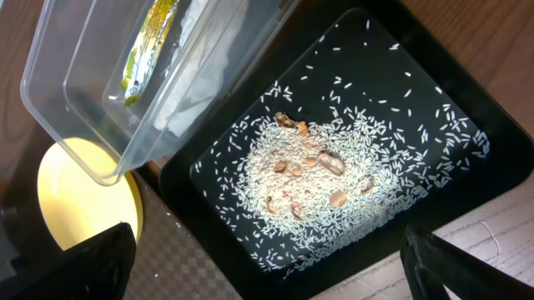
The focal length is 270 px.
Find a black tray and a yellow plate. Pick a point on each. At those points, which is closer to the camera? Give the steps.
Black tray: at (497, 174), depth ≈ 20.2 cm
Yellow plate: at (86, 207), depth ≈ 37.8 cm
Comparison: 20.2 < 37.8
Closer: black tray
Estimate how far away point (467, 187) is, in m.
0.213
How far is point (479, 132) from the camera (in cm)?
21.0
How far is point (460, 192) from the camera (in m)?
0.215
